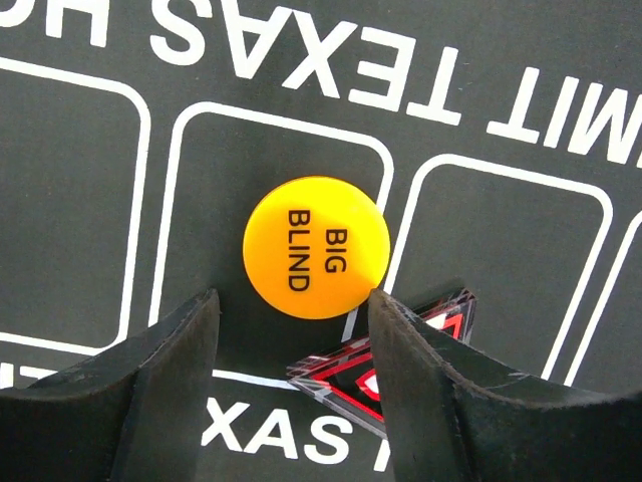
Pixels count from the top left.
Q: Depth of the triangle marker at column 346, row 373 from the viewer (millimeters)?
A: 150 mm
Q: Depth to the orange disc at column 315, row 248, please. Give it in millimeters.
A: 139 mm
Q: the depth at the mat at column 25, row 181 (millimeters)?
A: 134 mm
Q: Estimate the camera's range to point column 324, row 193. Give it in millimeters.
A: 136 mm
Q: Tell which is farther away: point column 632, row 145 or point column 585, row 408.
A: point column 632, row 145
Q: depth from camera for point column 502, row 91
Give it in millimeters.
A: 141 mm
